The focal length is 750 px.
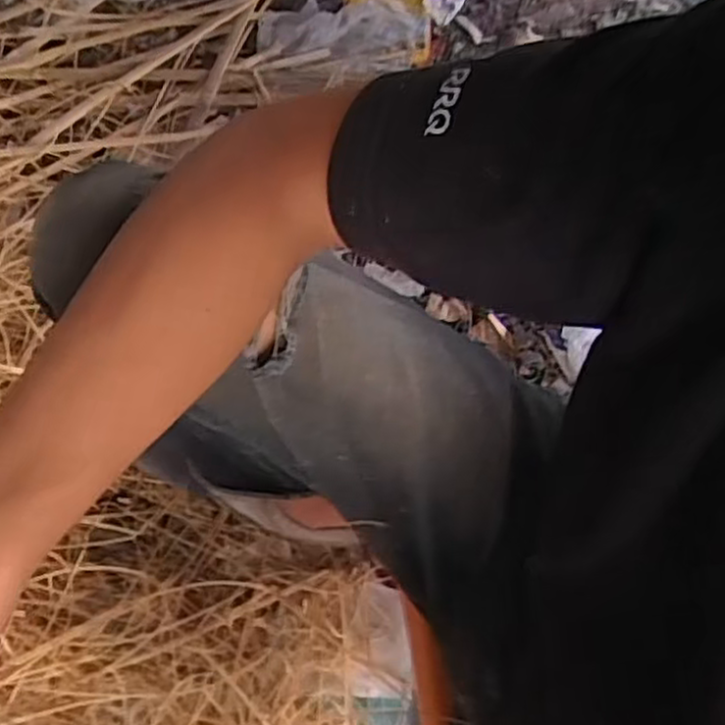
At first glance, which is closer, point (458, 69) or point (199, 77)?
point (458, 69)

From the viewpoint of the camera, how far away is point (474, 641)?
511mm

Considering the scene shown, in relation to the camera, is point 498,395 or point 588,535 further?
point 498,395

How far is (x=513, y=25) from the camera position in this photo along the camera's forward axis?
42.45 inches

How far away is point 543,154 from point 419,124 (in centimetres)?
5.6

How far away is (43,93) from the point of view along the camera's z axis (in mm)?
963

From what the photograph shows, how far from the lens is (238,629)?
0.788 m

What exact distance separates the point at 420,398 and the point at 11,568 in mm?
257

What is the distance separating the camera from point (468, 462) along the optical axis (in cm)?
50.8

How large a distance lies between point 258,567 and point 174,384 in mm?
535

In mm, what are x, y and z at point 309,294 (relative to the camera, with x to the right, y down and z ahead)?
(-31, -40, 434)

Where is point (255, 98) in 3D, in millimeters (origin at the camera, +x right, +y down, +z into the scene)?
(-147, -363, 1004)

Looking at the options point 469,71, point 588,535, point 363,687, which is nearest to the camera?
point 469,71

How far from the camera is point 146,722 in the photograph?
725 millimetres

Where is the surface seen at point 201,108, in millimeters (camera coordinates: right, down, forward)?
(-218, -344, 987)

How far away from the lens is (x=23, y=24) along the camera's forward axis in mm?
988

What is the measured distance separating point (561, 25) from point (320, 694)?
0.930 metres

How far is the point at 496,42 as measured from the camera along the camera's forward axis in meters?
1.064

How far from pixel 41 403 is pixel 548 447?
0.346 metres

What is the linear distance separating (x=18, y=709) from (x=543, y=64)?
2.380ft

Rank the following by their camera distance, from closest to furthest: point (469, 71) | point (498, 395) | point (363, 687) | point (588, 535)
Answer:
1. point (469, 71)
2. point (588, 535)
3. point (498, 395)
4. point (363, 687)

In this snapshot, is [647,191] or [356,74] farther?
[356,74]

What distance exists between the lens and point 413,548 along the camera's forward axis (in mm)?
531
